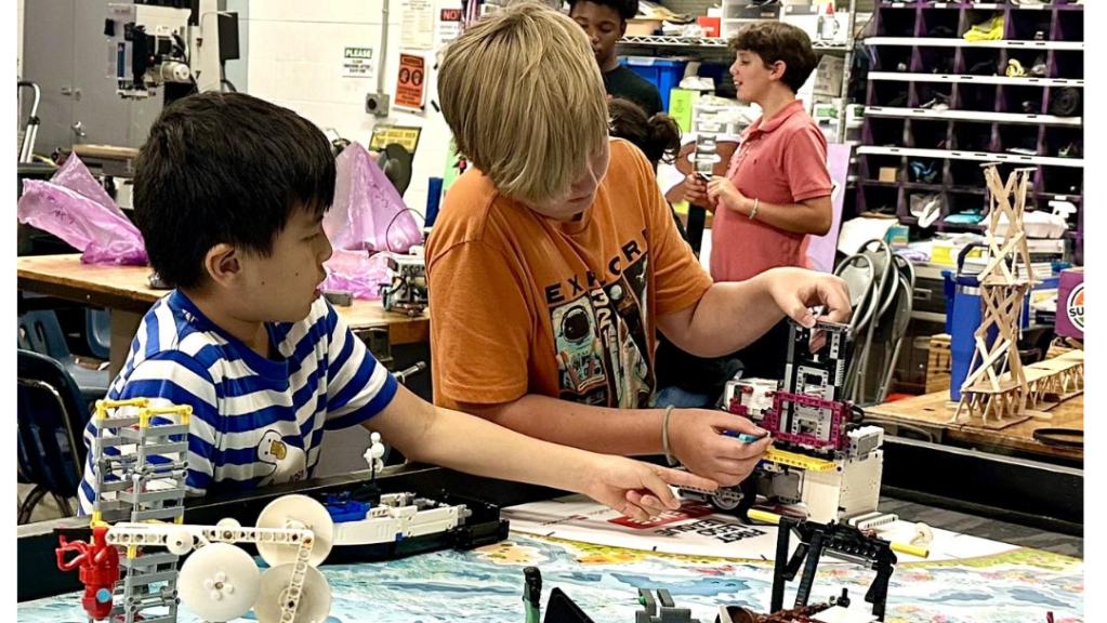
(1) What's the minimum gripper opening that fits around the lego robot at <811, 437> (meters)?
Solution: 0.232 m
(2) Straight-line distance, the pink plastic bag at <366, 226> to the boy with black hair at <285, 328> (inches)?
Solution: 74.5 in
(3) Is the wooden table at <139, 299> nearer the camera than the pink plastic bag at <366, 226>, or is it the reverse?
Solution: the wooden table
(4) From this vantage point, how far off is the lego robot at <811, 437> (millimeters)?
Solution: 2351 mm
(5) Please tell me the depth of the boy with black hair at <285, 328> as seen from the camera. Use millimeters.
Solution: 2248 mm
